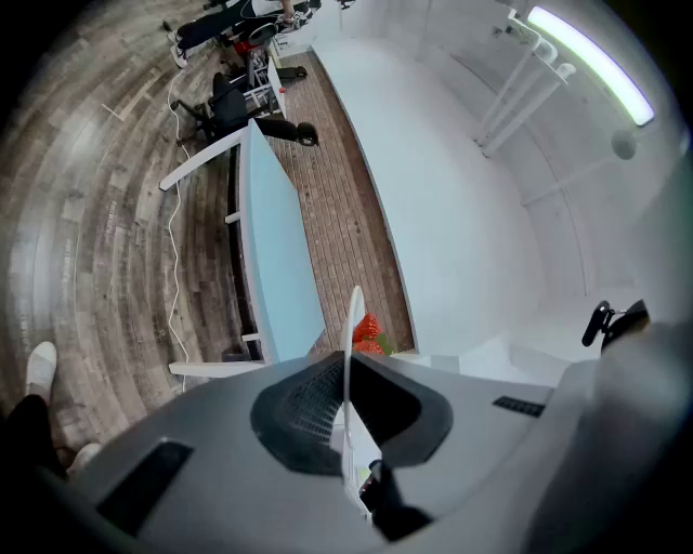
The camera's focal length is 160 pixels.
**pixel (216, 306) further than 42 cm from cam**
Yep.

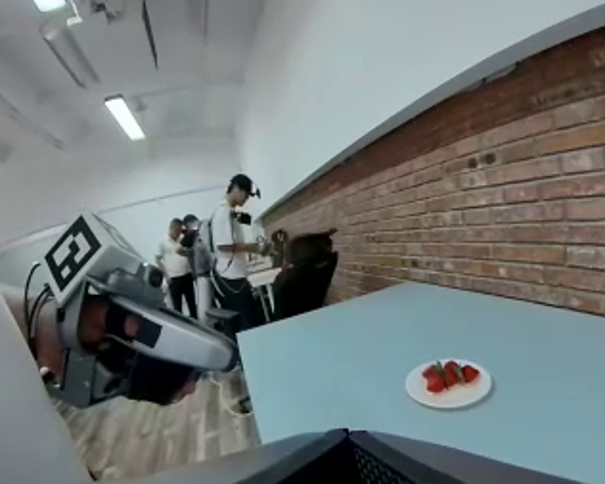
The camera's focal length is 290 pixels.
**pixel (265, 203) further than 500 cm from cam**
Nope.

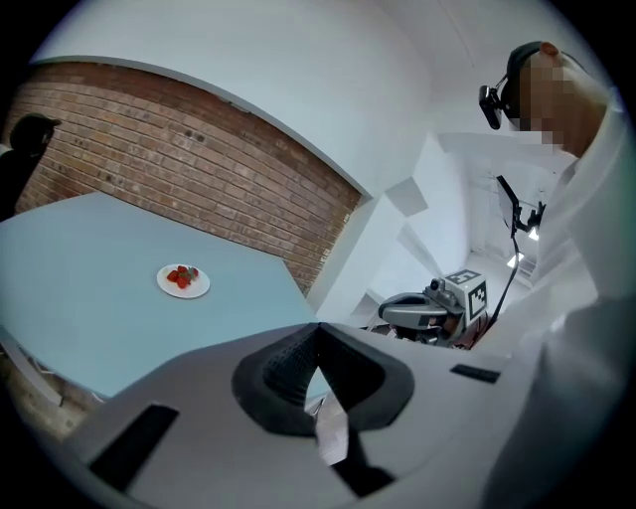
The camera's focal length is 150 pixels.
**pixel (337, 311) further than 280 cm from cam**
Nope.

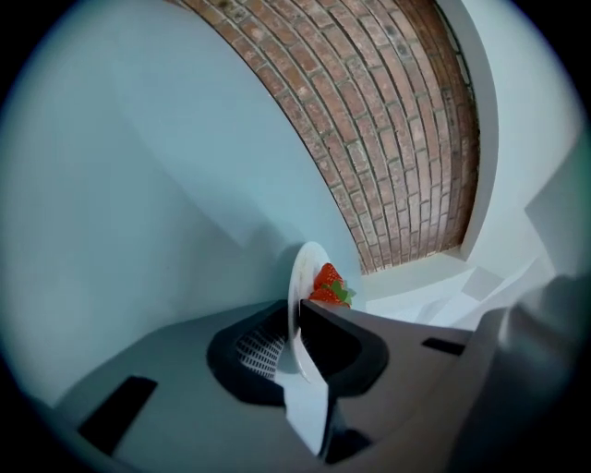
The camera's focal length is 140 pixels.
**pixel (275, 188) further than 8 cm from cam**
Yep.

